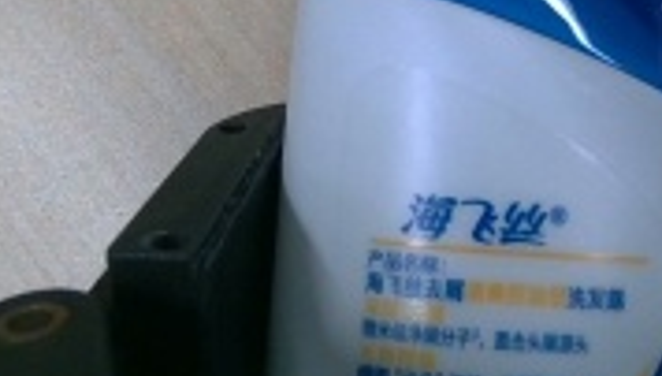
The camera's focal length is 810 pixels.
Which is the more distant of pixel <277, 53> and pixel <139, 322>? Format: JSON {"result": "pixel <277, 53>"}
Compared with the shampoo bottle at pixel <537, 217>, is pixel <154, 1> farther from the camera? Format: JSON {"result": true}
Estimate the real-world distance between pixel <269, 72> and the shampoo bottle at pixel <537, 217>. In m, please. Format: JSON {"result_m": 0.058}
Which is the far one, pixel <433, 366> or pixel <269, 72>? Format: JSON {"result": "pixel <269, 72>"}
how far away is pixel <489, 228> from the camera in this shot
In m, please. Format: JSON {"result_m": 0.065}
